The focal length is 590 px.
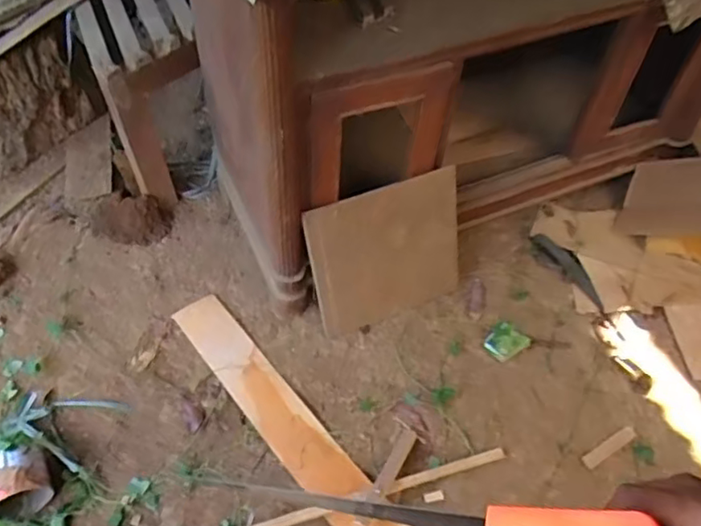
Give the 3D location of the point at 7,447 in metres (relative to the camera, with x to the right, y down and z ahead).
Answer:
(-0.637, 0.343, 1.087)

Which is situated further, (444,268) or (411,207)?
(444,268)

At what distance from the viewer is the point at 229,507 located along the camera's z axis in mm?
1134

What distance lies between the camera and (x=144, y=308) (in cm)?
140.9

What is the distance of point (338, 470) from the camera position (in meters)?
1.168

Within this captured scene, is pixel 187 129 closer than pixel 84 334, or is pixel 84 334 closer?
pixel 84 334

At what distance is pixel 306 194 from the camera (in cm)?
113.6

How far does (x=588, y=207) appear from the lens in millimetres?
1647

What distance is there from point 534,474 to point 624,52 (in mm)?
889

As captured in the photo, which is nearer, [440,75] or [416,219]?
[440,75]

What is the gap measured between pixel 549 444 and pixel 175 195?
109.3cm

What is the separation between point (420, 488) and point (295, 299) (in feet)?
1.573

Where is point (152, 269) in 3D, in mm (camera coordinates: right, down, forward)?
(-494, 17, 1466)

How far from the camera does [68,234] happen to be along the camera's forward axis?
1.517 m

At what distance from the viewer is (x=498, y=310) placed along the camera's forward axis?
54.50 inches

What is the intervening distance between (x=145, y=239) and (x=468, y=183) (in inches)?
32.45

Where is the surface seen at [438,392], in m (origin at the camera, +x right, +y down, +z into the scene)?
(0.188, 0.275, 1.265)

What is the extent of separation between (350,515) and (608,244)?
93.3 centimetres

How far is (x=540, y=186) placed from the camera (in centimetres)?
151.8

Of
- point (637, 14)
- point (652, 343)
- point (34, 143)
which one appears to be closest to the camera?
point (637, 14)

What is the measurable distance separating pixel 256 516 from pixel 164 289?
58.3 centimetres

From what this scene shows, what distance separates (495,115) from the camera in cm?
154.1

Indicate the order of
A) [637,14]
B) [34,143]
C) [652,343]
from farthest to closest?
[34,143], [652,343], [637,14]
